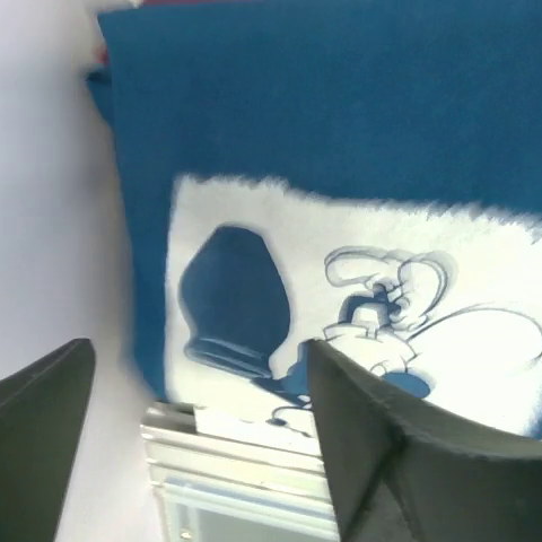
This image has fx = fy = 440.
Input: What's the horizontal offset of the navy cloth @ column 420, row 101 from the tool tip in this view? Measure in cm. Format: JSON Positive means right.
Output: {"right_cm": 9.1}
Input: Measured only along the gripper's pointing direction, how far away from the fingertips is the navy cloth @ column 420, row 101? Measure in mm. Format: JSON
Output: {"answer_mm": 94}
